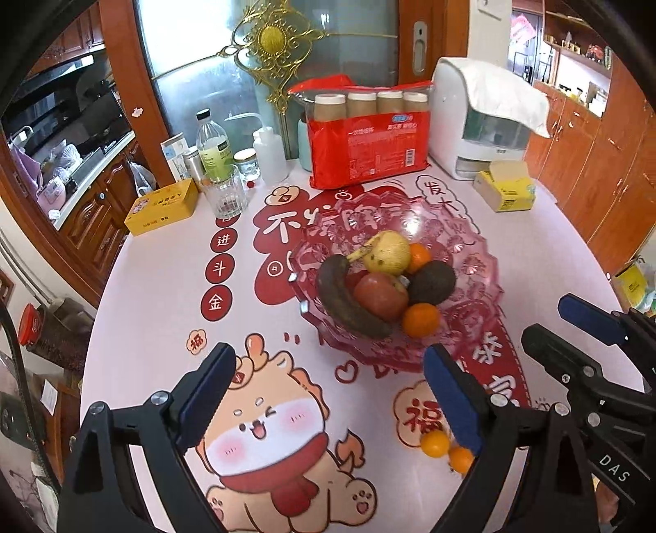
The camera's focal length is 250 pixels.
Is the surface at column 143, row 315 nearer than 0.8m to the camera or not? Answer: Yes
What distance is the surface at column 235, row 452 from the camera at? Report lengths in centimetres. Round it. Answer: About 23cm from the camera.
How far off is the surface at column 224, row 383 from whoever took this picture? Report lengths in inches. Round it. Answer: Somewhere near 4in.
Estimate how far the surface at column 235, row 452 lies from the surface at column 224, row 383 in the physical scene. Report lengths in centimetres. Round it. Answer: Looks like 23cm.
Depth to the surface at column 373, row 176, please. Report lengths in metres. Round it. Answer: Around 0.50m.
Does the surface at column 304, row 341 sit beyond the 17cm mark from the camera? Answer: Yes
